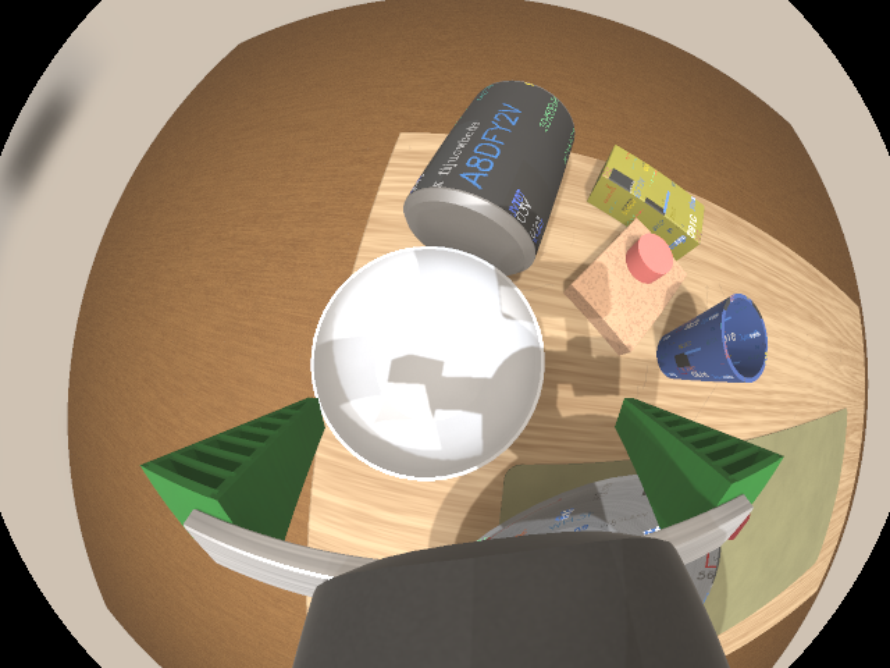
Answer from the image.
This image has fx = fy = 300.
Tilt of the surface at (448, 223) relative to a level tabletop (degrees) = 90
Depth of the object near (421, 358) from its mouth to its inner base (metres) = 0.032
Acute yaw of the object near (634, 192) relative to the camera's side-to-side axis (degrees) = 32
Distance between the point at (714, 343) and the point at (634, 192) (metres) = 0.110
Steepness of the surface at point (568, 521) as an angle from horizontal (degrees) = 44
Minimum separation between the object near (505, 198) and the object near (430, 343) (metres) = 0.005
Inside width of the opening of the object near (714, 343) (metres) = 0.042
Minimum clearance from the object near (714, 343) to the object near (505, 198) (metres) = 0.100
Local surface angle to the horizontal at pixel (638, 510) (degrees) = 47
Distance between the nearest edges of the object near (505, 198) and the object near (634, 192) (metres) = 0.025
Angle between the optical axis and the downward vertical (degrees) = 12
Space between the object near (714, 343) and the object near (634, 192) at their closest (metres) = 0.053
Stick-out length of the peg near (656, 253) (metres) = 0.017
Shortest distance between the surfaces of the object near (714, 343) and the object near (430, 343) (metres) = 0.089
